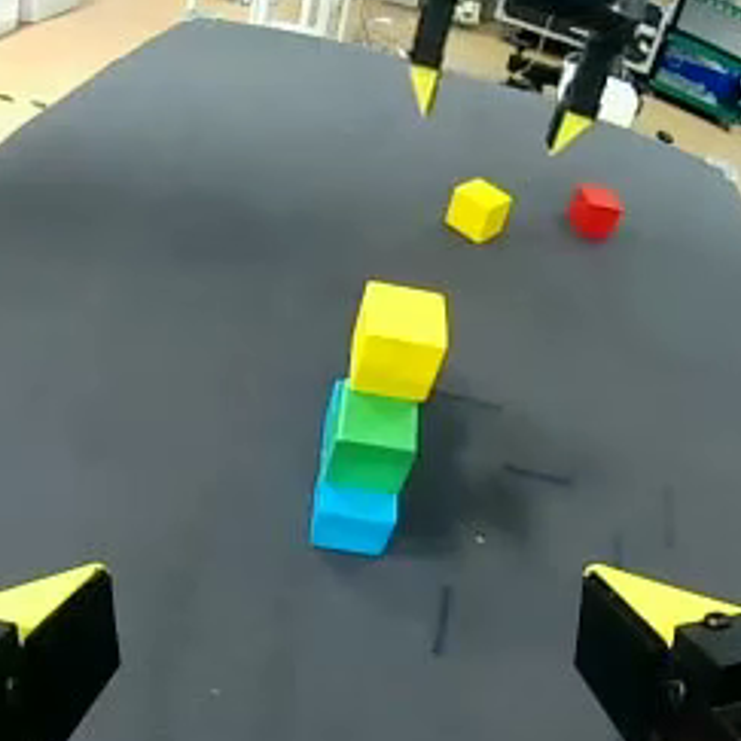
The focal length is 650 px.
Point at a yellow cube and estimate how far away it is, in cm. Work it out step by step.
Location: (400, 324)
Edges: (390, 394), (410, 289)
Apparent size = √((410 - 390)² + (394 - 289)²) = 107 px
True size ≈ 4.0 cm
Depth = focal length × true size / apparent size = 650 × 4.0 / 107 = 24.3 cm
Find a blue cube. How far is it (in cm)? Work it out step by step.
Location: (355, 522)
Edges: (313, 512), (391, 527)
Apparent size = √((391 - 313)² + (527 - 512)²) = 79 px
True size ≈ 3.1 cm
Depth = focal length × true size / apparent size = 650 × 3.1 / 79 = 25.5 cm
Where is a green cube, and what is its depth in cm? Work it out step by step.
Location: (367, 431)
Edges: (357, 488), (380, 396)
Apparent size = √((380 - 357)² + (488 - 396)²) = 95 px
True size ≈ 3.6 cm
Depth = focal length × true size / apparent size = 650 × 3.6 / 95 = 24.6 cm
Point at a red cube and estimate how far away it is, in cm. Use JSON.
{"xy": [590, 211], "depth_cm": 46.8}
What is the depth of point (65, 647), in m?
0.08
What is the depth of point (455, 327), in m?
0.37
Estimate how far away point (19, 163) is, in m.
0.42
